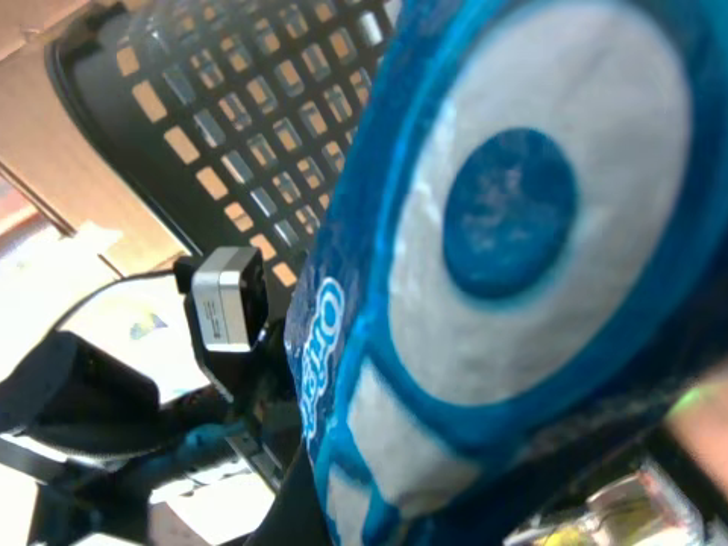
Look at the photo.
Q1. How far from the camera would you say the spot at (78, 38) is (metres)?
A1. Roughly 0.362 m

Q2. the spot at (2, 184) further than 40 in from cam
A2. Nope

